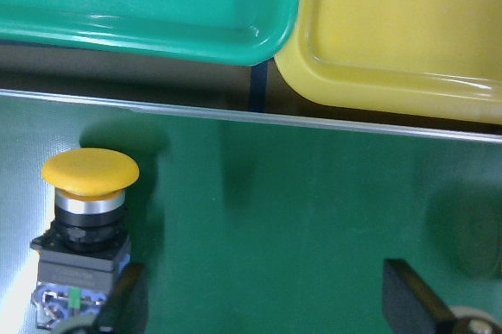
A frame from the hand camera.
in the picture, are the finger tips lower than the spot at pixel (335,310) No.
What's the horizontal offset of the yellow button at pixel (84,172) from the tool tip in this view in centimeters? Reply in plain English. Probably 7.4 centimetres left.
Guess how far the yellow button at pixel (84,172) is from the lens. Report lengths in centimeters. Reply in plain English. It's about 16.8 centimetres away.
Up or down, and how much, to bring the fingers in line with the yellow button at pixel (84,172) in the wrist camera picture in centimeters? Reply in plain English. 3.8 centimetres up.
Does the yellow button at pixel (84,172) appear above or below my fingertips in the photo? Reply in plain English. In the photo, the yellow button at pixel (84,172) is above the fingertips.
